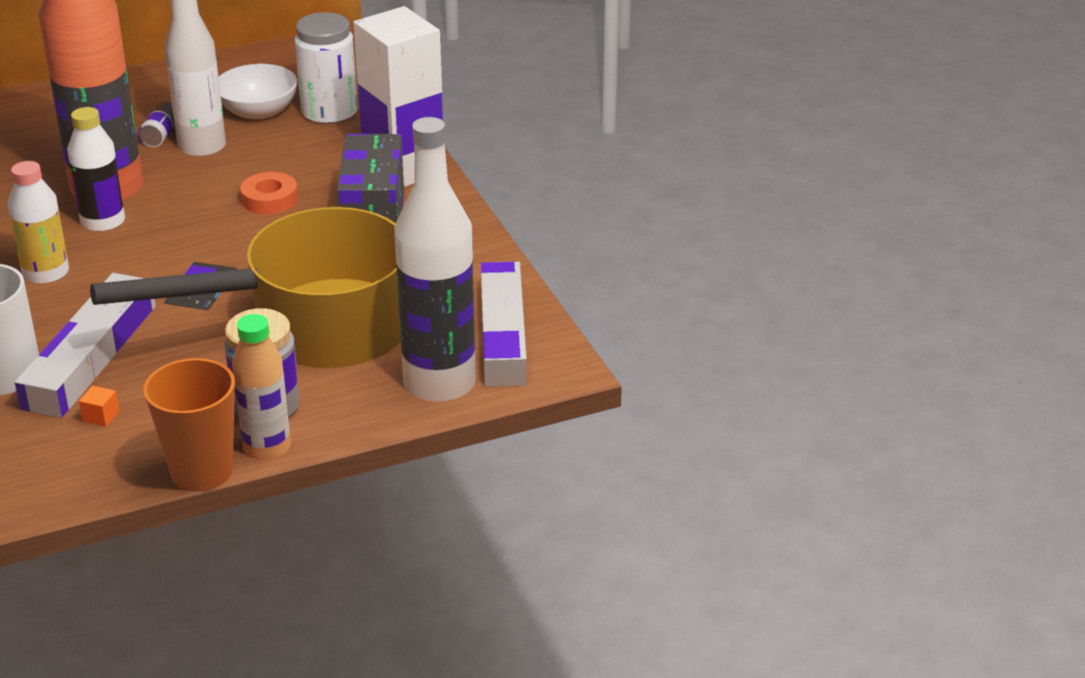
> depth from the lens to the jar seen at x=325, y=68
About 2.26 m.
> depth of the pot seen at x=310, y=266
About 2.00 m.
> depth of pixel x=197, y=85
About 2.20 m.
